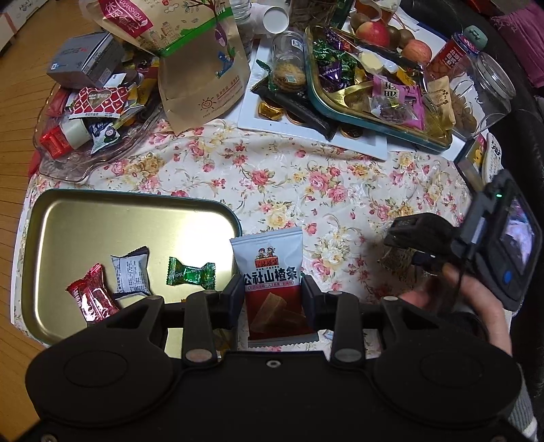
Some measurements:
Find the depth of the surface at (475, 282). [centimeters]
About 13.6 centimeters

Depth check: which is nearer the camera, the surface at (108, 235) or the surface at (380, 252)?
The surface at (108, 235)

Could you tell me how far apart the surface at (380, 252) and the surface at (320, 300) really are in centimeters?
About 26.1 centimeters

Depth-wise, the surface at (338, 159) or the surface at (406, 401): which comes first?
The surface at (406, 401)

